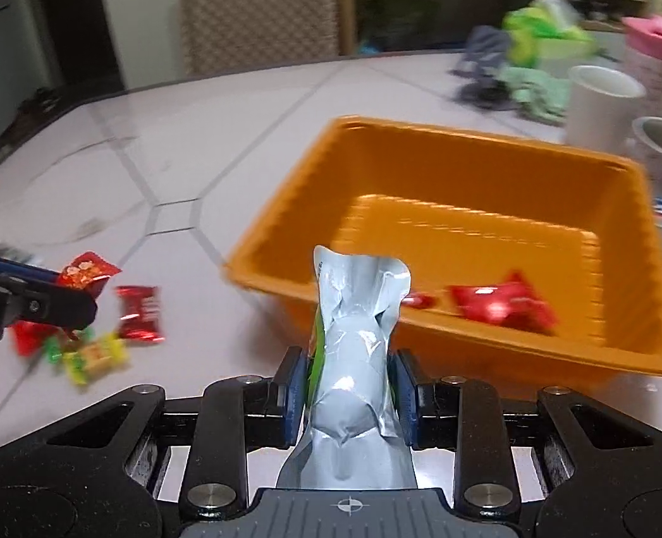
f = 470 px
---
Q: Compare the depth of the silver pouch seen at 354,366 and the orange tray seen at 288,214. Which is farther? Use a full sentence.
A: Of the silver pouch seen at 354,366 and the orange tray seen at 288,214, the more remote from the camera is the orange tray.
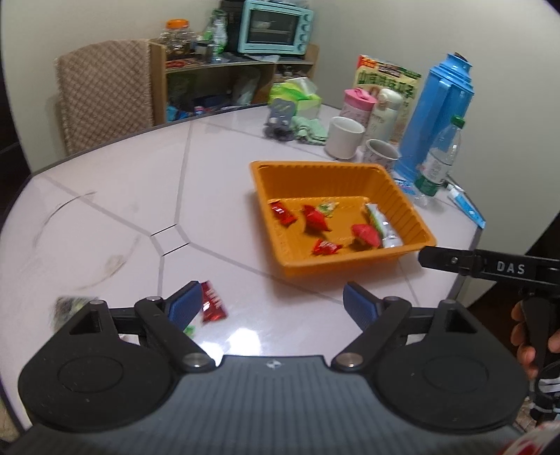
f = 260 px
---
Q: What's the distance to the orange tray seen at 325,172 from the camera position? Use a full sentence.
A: Measured from the camera, the orange tray seen at 325,172 is 46.8 cm away.
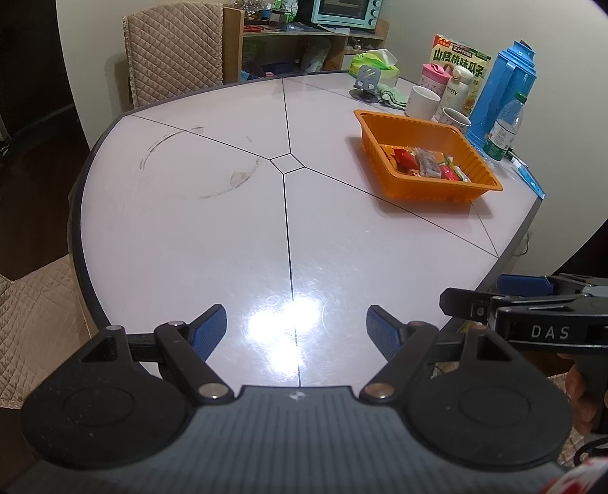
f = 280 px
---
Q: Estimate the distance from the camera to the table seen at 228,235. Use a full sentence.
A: From the lens, the table seen at 228,235 is about 37.8 cm away.
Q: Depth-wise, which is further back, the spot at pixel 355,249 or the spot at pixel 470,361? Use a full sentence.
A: Of the spot at pixel 355,249 and the spot at pixel 470,361, the more distant from the viewpoint is the spot at pixel 355,249.
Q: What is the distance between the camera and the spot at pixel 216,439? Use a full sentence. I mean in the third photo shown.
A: The camera sees the spot at pixel 216,439 at a depth of 4.4 cm.
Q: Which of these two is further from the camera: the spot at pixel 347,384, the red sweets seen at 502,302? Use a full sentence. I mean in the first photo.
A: Of the spot at pixel 347,384 and the red sweets seen at 502,302, the one sitting further away is the red sweets seen at 502,302.
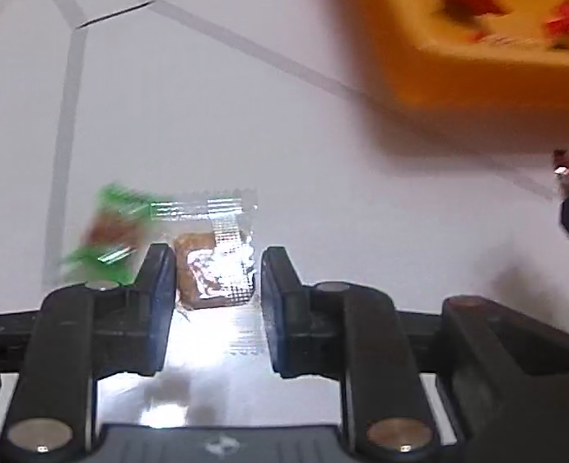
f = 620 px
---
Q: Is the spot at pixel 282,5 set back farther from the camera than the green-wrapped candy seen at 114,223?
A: Yes
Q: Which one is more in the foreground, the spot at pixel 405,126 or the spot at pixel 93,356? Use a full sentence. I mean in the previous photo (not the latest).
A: The spot at pixel 405,126 and the spot at pixel 93,356 differ in depth, and the closer of them is the spot at pixel 93,356.
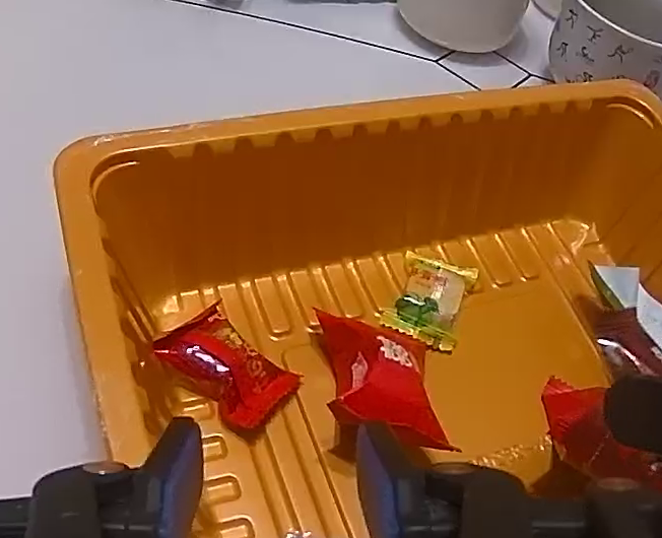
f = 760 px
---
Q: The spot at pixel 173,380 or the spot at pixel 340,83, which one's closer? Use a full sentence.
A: Of the spot at pixel 340,83 and the spot at pixel 173,380, the lower depth value goes to the spot at pixel 173,380.
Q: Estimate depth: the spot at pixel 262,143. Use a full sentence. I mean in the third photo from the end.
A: The range from the camera to the spot at pixel 262,143 is 51.6 cm.
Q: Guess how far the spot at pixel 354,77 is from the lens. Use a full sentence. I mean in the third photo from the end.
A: The depth of the spot at pixel 354,77 is 82.3 cm.
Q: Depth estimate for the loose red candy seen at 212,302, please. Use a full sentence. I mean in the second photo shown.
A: Seen from the camera, the loose red candy seen at 212,302 lies at a depth of 30.7 cm.
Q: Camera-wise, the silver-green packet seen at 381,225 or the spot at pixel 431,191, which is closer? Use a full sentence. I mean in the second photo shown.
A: The silver-green packet seen at 381,225 and the spot at pixel 431,191 differ in depth, and the closer of them is the silver-green packet seen at 381,225.
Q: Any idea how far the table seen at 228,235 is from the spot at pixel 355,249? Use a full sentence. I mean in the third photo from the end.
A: The segment joining the table seen at 228,235 and the spot at pixel 355,249 has a length of 17.8 cm.
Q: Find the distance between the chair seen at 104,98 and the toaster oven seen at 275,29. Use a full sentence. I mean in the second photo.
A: The real-world distance between the chair seen at 104,98 and the toaster oven seen at 275,29 is approximately 92.6 cm.
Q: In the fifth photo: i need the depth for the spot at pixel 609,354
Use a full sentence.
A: In camera coordinates, the spot at pixel 609,354 has a depth of 30.9 cm.
